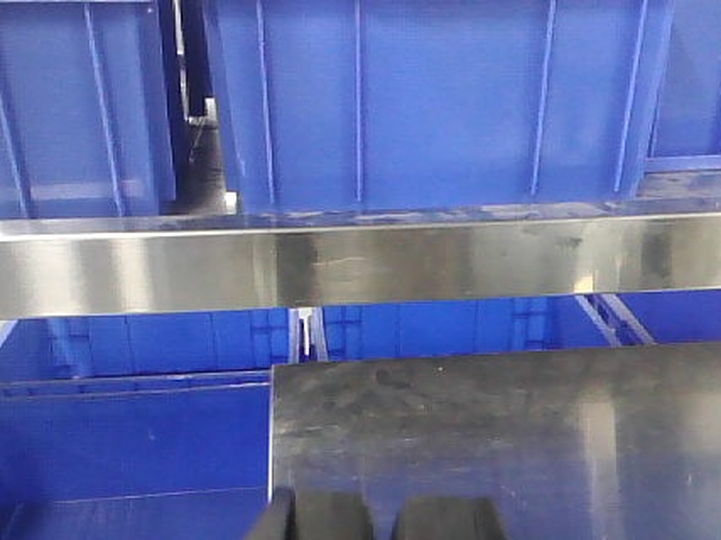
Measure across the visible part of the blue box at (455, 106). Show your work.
Real size ≈ 31.9 cm
Opposite edges: (218, 106), (654, 106)
Size in pixels = 654 - 218 = 436 px
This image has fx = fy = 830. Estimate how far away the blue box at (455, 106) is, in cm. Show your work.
Distance from the camera = focal length · real size / size in pixels = 830 · 31.9 / 436 = 60.7 cm
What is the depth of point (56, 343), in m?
1.410
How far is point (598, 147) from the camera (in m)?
0.631
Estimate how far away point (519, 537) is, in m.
0.444
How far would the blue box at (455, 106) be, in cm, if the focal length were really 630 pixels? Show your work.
Distance from the camera = focal length · real size / size in pixels = 630 · 31.9 / 436 = 46.1 cm
